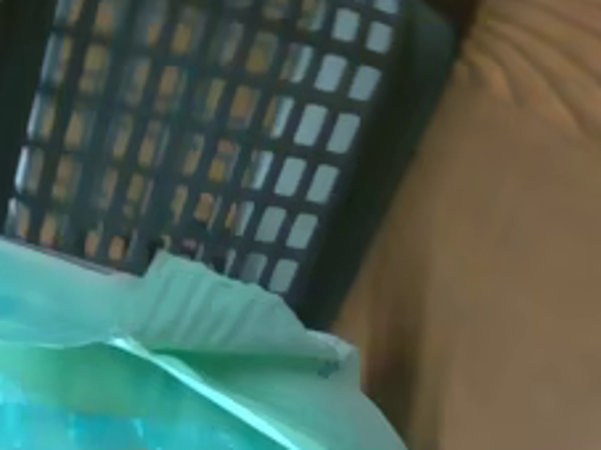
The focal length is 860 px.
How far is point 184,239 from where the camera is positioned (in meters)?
0.558

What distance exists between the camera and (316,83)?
20.93 inches

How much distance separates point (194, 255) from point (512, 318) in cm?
23.1

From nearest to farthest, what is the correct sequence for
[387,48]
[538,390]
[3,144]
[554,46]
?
1. [538,390]
2. [554,46]
3. [3,144]
4. [387,48]

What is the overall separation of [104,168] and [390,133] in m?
0.180

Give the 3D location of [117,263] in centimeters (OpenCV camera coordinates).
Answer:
(-12.0, 2.5, 55.3)

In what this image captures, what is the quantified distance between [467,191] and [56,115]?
0.777 feet

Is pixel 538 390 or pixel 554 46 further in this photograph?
pixel 554 46

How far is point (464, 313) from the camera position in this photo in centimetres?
44.9

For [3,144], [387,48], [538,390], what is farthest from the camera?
[387,48]

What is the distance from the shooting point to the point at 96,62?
48.8 centimetres

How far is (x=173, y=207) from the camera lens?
545 mm

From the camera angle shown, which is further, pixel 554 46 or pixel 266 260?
pixel 266 260

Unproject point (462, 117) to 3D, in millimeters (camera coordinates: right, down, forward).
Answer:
(91, -61, 518)

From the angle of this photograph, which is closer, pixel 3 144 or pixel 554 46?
pixel 554 46

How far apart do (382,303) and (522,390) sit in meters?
0.175

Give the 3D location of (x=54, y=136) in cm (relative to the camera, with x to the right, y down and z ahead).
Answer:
(-14.7, -5.3, 50.3)

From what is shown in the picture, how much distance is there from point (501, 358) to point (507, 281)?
3.7cm

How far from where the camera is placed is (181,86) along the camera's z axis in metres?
0.509

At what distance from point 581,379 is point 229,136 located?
0.865 ft

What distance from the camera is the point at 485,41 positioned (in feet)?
1.694

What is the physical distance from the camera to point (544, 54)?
450 mm

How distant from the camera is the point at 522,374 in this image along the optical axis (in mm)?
386
